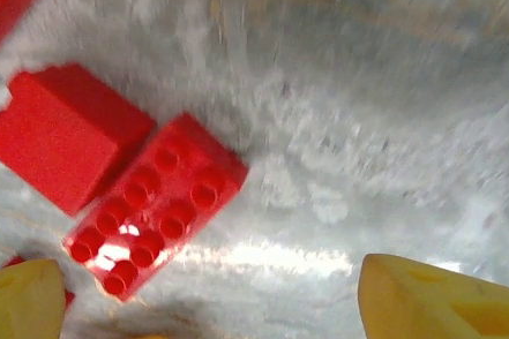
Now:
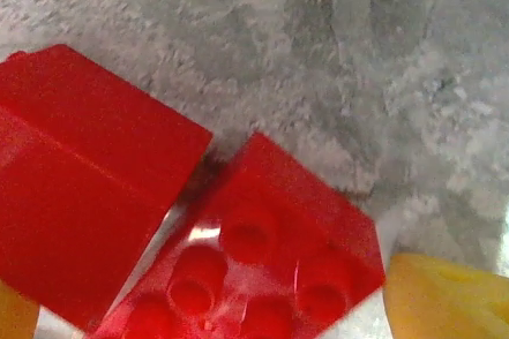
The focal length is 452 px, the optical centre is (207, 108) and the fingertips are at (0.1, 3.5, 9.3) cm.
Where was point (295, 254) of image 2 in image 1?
[194, 172]
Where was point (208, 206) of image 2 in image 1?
[150, 145]
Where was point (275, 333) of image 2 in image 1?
[180, 217]
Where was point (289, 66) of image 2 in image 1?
[204, 74]
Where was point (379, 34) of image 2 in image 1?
[251, 59]
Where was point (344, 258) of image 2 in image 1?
[218, 175]
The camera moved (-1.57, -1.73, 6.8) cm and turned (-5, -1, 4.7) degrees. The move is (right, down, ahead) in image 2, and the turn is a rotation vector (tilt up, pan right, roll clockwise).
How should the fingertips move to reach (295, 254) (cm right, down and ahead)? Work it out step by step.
Match in image 1: (194, 172)
Lens distortion: small
Without the rotation = (194, 172) rotated by (5, 1, -4.7) degrees = (206, 133)
Shift in y = 133 - 254 = -121 px
Pixels from centre = 133 - 108 = 25 px
Depth = (focal length * move down - pixels from centre * move ahead) / shift = (452 * (-1.73) - 25 * 6.8) / (-121) = (-781.96 - 170) / (-121) = -951.96 / (-121) = 7.9 cm
Right of the camera = (x - centre x) * depth / focal length = (295 - 207) * 7.9 / 452 = 1.5 cm
Down from the camera = (y - centre y) * depth / focal length = (254 - 108) * 7.9 / 452 = 2.6 cm
From the fingertips = (right, down, depth) - fingertips = (1.5, 2.6, 7.9) - (0.1, 3.5, 9.3) = (1.4, -0.9, -1.4) cm
Between the fingers? maybe
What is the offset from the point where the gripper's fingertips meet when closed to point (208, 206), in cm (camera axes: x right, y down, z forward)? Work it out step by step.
Match in image 1: (150, 145)
Lens distortion: small
Without the rotation = (150, 145) rotated by (5, 1, -4.7) degrees = (160, 110)
Shift in y = 110 - 206 = -96 px
Pixels from centre = 110 - 108 = 2 px
Depth = (focal length * move down - pixels from centre * move ahead) / shift = (452 * (-1.73) - 2 * 6.8) / (-96) = (-781.96 - 13.6) / (-96) = -795.56 / (-96) = 8.3 cm
Right of the camera = (x - centre x) * depth / focal length = (208 - 207) * 8.3 / 452 = 0.0 cm
Down from the camera = (y - centre y) * depth / focal length = (206 - 108) * 8.3 / 452 = 1.8 cm
From the fingertips = (right, down, depth) - fingertips = (0.0, 1.8, 8.3) - (0.1, 3.5, 9.3) = (-0.1, -1.7, -1.0) cm
Between the fingers? no
